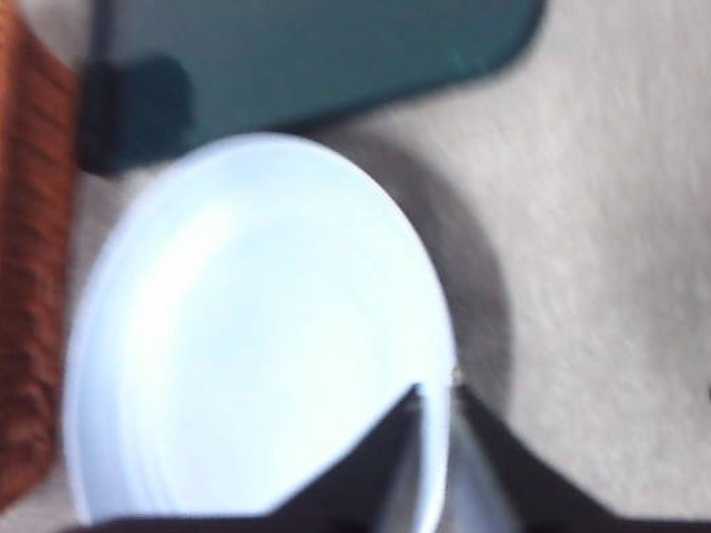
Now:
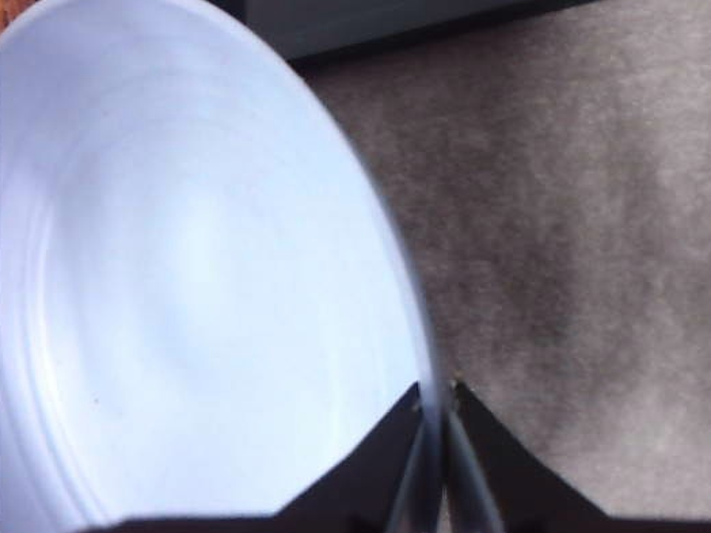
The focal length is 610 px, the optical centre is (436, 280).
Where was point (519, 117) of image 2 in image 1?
[416, 172]
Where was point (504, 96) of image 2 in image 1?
[403, 157]
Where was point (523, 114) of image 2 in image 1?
[419, 170]
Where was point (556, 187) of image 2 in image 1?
[448, 225]
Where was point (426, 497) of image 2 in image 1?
on the gripper
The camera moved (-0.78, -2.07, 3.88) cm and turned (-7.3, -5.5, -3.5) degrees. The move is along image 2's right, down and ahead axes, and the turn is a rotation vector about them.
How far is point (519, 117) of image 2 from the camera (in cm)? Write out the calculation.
Same point in image 1: (416, 172)
Lens distortion: small
Corrected for the turn = (416, 172) rotated by (7.3, 5.5, 3.5) degrees = (484, 90)
Parallax in x = 484 − 519 = -35 px
Pixels from centre = 484 − 436 = 48 px
Depth = (focal length × move right − pixels from centre × move ahead) / parallax = (610 × (-0.78) − 48 × 3.88) / (-35) = (-475.8 − 186.24) / (-35) = -662.04 / (-35) = 18.9 cm
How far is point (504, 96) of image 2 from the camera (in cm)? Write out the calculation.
Same point in image 1: (403, 157)
Lens distortion: small
Corrected for the turn = (403, 157) rotated by (7.3, 5.5, 3.5) degrees = (472, 73)
Parallax in x = 472 − 504 = -32 px
Pixels from centre = 472 − 436 = 36 px
Depth = (focal length × move right − pixels from centre × move ahead) / parallax = (610 × (-0.78) − 36 × 3.88) / (-32) = (-475.8 − 139.68) / (-32) = -615.48 / (-32) = 19.2 cm
